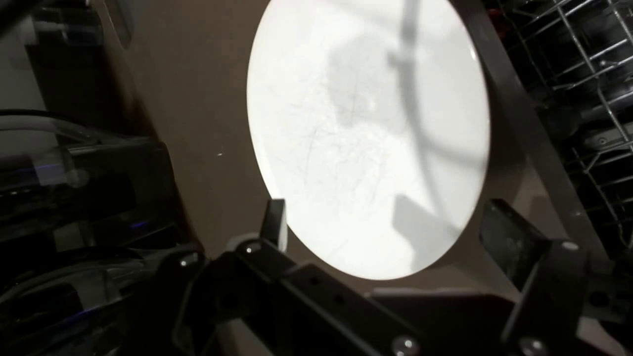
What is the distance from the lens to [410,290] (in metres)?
0.264

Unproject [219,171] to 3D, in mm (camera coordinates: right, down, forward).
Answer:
(-123, -9, 447)

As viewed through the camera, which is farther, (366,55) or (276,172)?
(276,172)

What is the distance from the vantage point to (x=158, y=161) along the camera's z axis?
0.549m

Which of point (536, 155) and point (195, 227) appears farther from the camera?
point (195, 227)

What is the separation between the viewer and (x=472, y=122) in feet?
0.565

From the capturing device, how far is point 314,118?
0.263m

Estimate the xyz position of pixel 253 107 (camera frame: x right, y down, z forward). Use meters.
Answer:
(-0.054, -0.060, 0.303)

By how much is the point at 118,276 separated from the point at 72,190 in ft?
0.445

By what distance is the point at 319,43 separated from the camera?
243 millimetres

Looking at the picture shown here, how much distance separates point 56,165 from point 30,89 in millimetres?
263

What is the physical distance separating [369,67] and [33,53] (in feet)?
2.226

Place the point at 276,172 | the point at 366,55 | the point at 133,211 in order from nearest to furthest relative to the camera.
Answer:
the point at 366,55, the point at 276,172, the point at 133,211

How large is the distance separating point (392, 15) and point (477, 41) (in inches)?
1.96

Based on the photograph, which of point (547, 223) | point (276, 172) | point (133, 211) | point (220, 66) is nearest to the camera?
point (547, 223)

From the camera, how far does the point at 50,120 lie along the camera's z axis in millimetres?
449

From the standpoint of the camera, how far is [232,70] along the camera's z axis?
1.228 ft

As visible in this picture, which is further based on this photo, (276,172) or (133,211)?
(133,211)

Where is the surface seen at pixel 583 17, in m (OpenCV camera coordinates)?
(0.303, -0.185, 0.415)

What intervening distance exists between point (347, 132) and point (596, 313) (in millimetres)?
163

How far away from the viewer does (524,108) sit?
20.9cm

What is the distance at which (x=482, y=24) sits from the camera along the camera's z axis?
21.2 centimetres

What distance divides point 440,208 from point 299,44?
0.490 feet
